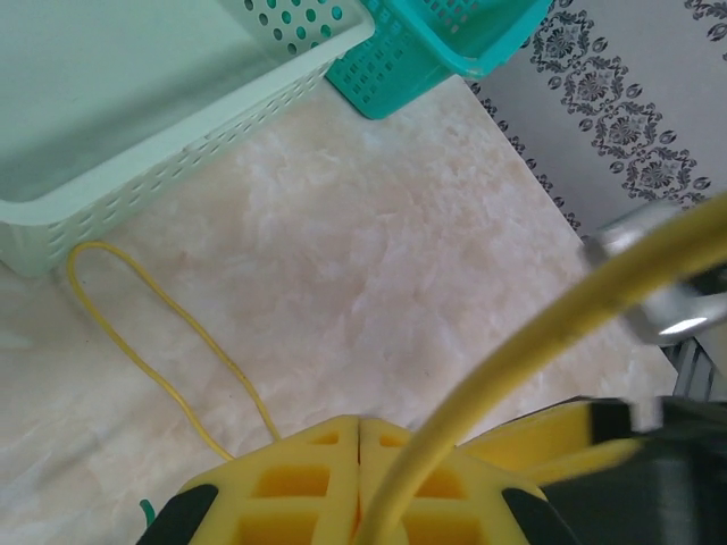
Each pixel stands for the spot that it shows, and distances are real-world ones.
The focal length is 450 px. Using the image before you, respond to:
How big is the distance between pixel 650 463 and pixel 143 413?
0.20m

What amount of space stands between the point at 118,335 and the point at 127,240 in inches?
2.10

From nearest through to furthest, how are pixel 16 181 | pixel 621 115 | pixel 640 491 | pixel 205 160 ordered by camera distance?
pixel 640 491
pixel 16 181
pixel 205 160
pixel 621 115

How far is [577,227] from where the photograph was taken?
0.56 m

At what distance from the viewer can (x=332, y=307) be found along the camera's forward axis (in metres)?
0.29

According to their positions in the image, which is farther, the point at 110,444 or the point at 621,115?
the point at 621,115

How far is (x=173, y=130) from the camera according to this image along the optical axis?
0.18 meters

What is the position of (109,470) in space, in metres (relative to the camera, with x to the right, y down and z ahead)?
(-0.110, 0.087, 0.198)

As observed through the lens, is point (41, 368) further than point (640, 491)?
Yes

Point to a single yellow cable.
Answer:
[533, 351]

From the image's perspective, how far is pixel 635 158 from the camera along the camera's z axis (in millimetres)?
485

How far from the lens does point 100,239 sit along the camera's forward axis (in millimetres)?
234

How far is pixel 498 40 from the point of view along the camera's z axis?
32.4cm

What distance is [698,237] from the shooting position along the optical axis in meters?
0.03

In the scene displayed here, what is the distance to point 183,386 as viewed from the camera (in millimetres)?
227

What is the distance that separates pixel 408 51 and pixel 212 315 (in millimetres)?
215

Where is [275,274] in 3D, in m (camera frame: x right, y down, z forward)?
(-0.050, -0.001, 0.279)

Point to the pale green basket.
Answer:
(114, 148)

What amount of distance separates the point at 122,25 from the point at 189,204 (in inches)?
5.20
